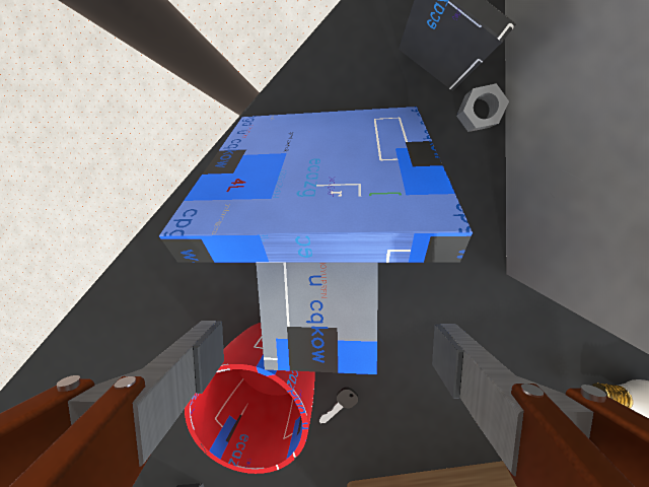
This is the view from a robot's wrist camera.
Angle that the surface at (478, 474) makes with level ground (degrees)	90 degrees
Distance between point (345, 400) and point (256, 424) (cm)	8.1 cm
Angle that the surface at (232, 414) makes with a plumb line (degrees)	4 degrees
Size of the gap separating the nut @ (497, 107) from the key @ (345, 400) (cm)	23.9 cm
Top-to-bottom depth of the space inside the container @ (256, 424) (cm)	6.6 cm
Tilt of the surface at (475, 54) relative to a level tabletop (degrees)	90 degrees
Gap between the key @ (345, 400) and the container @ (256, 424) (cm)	2.9 cm
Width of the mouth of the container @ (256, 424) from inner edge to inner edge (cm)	8.0 cm
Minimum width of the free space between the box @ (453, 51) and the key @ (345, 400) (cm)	26.1 cm
